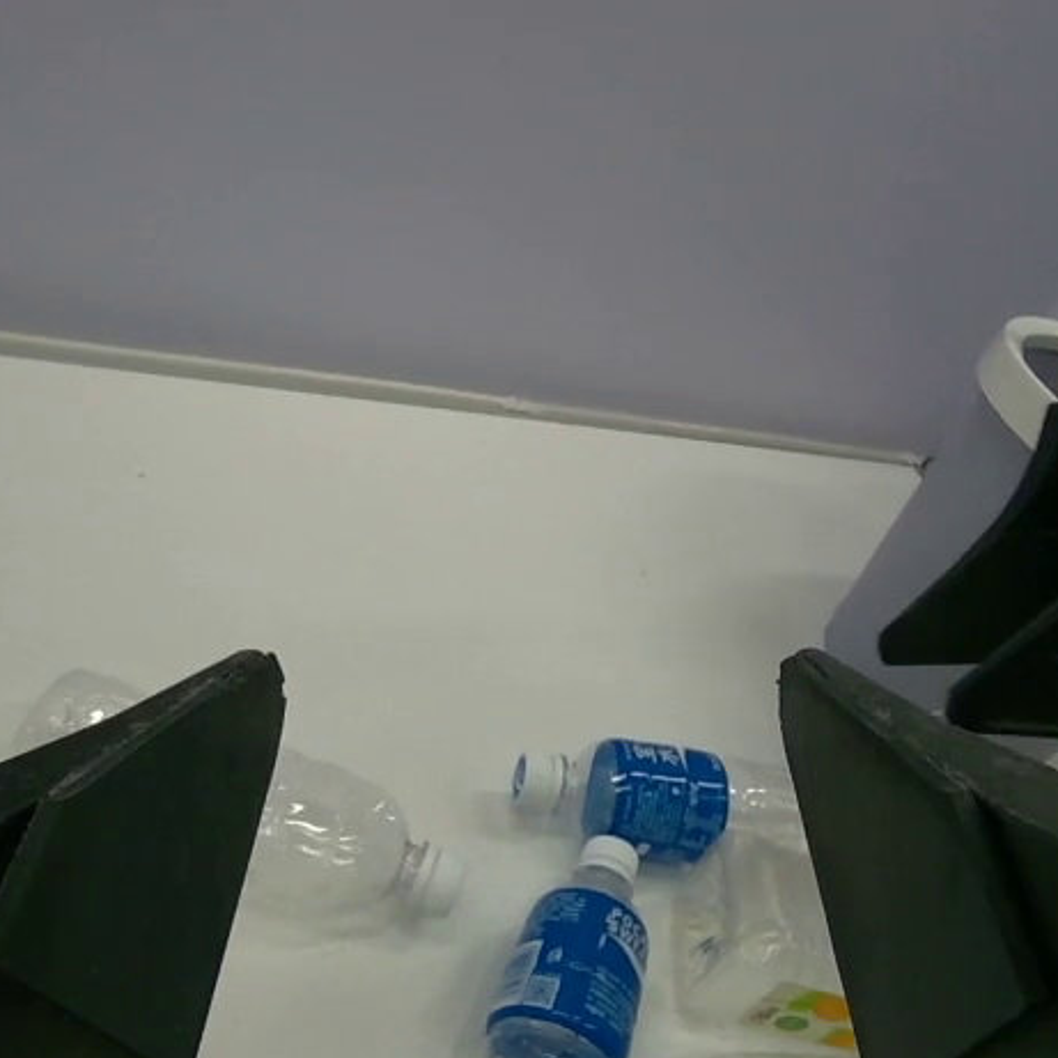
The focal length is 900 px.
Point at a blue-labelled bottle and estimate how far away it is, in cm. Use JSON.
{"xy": [659, 797], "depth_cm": 48.0}
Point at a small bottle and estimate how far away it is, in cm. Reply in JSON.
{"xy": [568, 1004], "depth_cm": 37.6}
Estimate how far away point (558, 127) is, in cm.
66.2
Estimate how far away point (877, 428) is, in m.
1.01
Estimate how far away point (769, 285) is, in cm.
82.4
